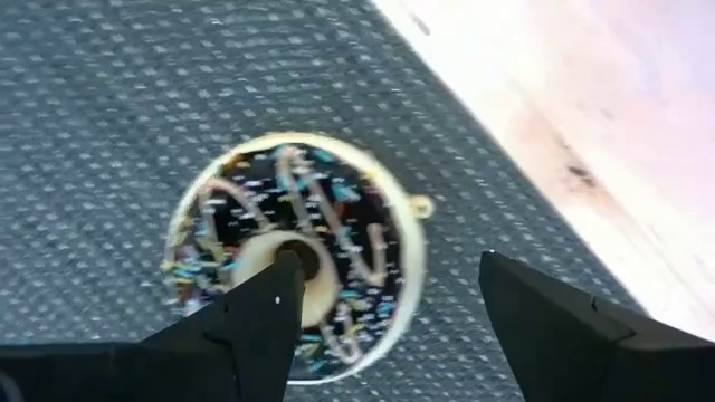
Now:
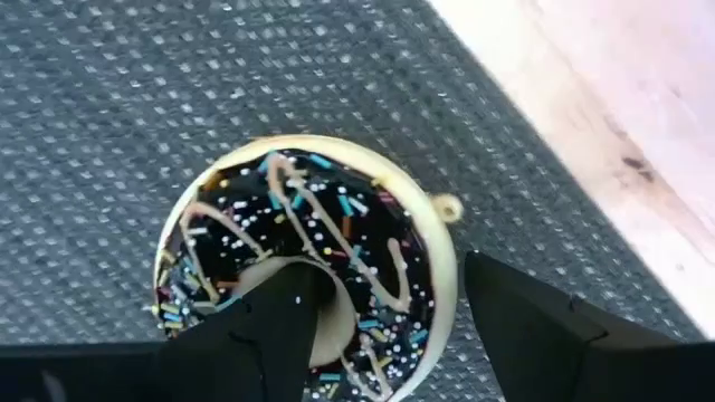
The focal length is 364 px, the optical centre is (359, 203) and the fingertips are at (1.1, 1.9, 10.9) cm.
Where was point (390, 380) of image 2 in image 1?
[361, 343]
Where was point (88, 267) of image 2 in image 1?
[95, 248]
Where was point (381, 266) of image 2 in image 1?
[365, 245]
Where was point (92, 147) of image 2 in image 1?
[100, 142]
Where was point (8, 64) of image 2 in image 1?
[30, 72]
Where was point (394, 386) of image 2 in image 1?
[365, 349]
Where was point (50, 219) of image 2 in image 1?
[61, 206]
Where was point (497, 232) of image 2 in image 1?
[468, 227]
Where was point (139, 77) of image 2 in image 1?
[142, 80]
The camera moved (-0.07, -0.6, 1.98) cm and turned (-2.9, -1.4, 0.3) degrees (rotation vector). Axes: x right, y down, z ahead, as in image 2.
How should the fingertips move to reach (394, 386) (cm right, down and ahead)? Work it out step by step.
Match in image 1: (365, 349)
Lens distortion: small
Without the rotation = (365, 349) rotated by (2.9, 1.4, -0.3) degrees = (374, 328)
Parallax in y = 328 − 386 = -58 px
Pixels from centre = 328 − 203 = 125 px
Depth = (focal length × move down − pixels from centre × move ahead) / parallax = (364 × (-0.6) − 125 × 1.98) / (-58) = (-218.4 − 247.5) / (-58) = -465.9 / (-58) = 8.0 cm
Right of the camera = (x − centre x) × depth / focal length = (394 − 359) × 8.0 / 364 = 0.8 cm
Down from the camera = (y − centre y) × depth / focal length = (386 − 203) × 8.0 / 364 = 4.0 cm
From the fingertips = (right, down, depth) − fingertips = (0.8, 4.0, 8.0) − (1.1, 1.9, 10.9) = (-0.3, 2.1, -2.9) cm
Between the fingers? maybe
